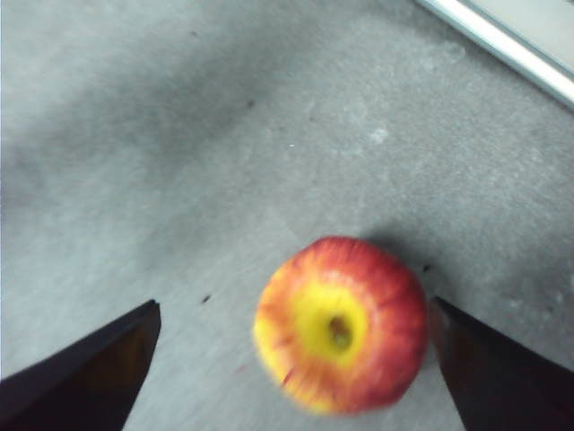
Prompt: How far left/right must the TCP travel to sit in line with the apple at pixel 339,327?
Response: The side offset from the fingertips to the apple at pixel 339,327 works out to 1.6 cm right.

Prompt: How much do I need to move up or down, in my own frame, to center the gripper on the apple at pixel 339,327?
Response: From the hand camera's perspective, the apple at pixel 339,327 is offset from the gripper centerline by 2.3 cm down.

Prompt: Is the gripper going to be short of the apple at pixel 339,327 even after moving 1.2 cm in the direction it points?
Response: Yes.

